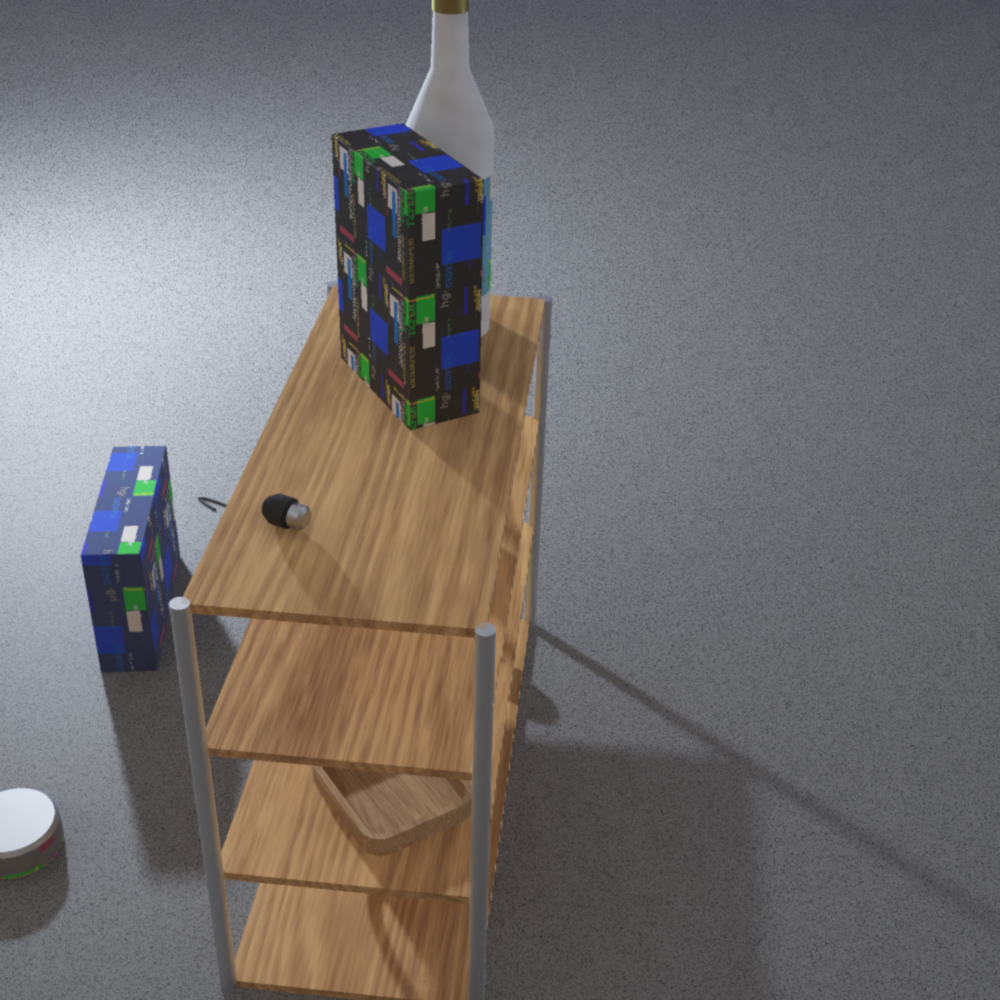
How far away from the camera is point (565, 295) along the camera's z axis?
227.9cm

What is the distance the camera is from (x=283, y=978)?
45.45 inches

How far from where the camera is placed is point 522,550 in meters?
1.44

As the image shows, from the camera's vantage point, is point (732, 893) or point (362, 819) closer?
point (362, 819)

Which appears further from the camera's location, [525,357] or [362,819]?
[525,357]

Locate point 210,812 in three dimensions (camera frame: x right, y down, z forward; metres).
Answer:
(-0.216, 0.233, 1.035)

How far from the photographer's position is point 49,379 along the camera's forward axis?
2.00 metres

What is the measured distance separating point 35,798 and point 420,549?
52.6 centimetres

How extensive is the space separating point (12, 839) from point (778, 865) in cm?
69.2

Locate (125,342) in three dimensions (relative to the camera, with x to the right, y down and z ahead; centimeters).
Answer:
(-56.6, -23.8, 210.3)

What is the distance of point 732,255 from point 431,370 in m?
1.44

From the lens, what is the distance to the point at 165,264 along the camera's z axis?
2340mm

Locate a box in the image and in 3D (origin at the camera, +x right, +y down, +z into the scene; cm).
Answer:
(409,272), at (-6.8, -17.2, 104.9)

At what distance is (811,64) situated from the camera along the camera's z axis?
340.5cm

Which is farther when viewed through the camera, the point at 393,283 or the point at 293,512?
the point at 393,283

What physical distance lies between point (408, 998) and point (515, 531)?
1.326 feet

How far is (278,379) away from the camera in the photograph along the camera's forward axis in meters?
2.02

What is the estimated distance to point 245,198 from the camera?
102.05 inches
